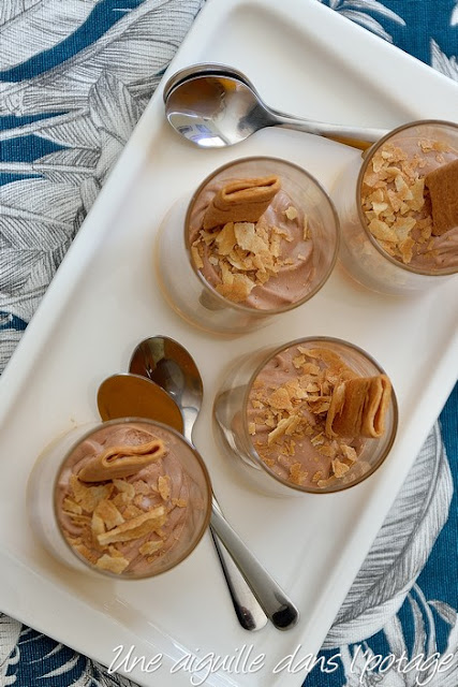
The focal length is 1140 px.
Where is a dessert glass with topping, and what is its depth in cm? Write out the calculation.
Position in the image: (120, 498)
Endpoints: (28, 500), (210, 498)
Apparent size = sqrt((210 - 28)^2 + (500 - 498)^2) = 182 px
Real size: about 7.2 cm
Depth = focal length * real size / apparent size = 1140 * 7.2 / 182 = 45.1 cm
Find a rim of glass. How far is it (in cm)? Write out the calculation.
Position in the image: (203, 471)
Endpoints: (132, 418), (138, 579)
Apparent size = sqrt((138 - 132)^2 + (579 - 418)^2) = 161 px
Real size: about 6.3 cm
Depth = focal length * real size / apparent size = 1140 * 6.3 / 161 = 44.6 cm
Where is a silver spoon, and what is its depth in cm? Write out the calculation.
Position in the image: (189, 400)
Endpoints: (154, 336), (279, 628)
Apparent size = sqrt((279 - 154)^2 + (628 - 336)^2) = 318 px
Real size: about 13.6 cm
Depth = focal length * real size / apparent size = 1140 * 13.6 / 318 = 48.8 cm
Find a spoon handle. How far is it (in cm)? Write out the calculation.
Position in the image: (226, 563)
Endpoints: (181, 408), (252, 629)
Apparent size = sqrt((252 - 181)^2 + (629 - 408)^2) = 232 px
Real size: about 10.0 cm
Depth = focal length * real size / apparent size = 1140 * 10.0 / 232 = 49.1 cm
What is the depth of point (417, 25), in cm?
55.1
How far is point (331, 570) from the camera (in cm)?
50.0
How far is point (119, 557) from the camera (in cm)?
44.3
